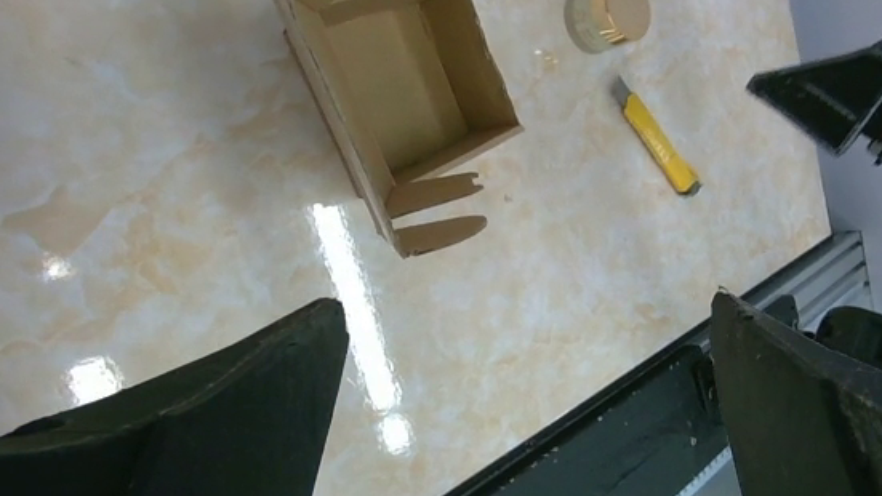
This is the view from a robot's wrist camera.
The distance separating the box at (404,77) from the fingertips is 12.3 inches.
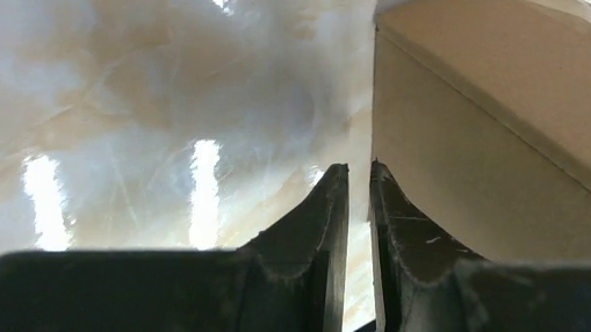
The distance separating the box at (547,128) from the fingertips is 2.6 inches.
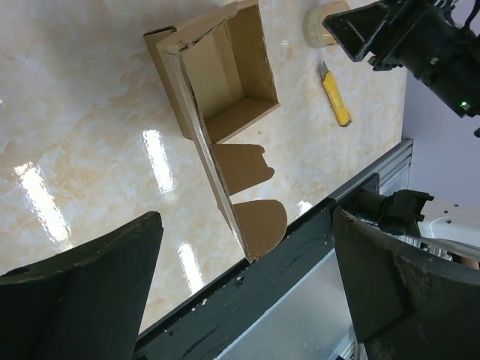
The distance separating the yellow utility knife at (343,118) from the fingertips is 17.5 inches.
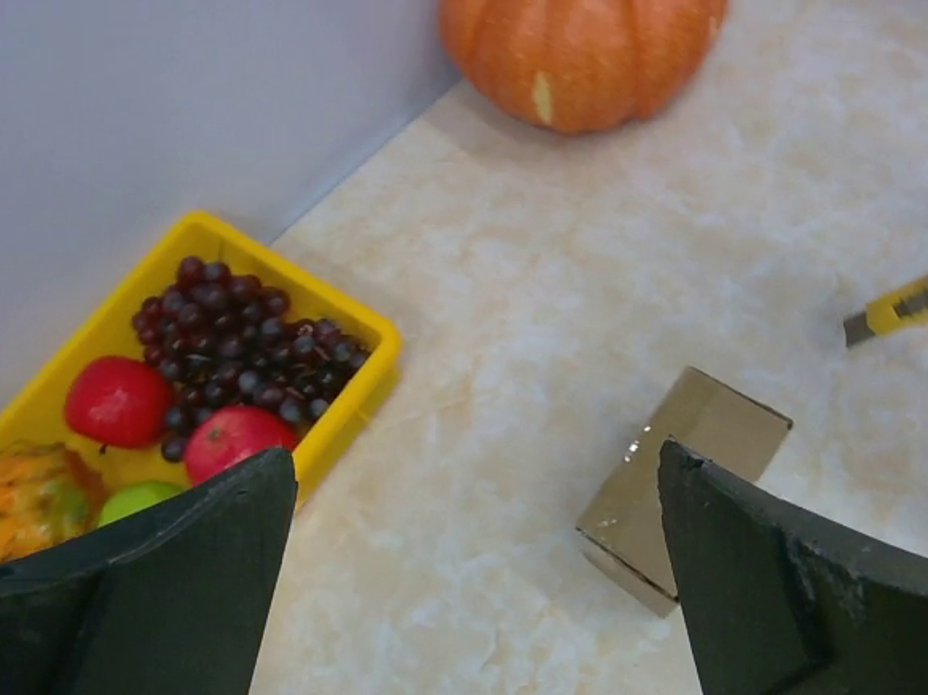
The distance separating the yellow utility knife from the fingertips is 12.4 inches.
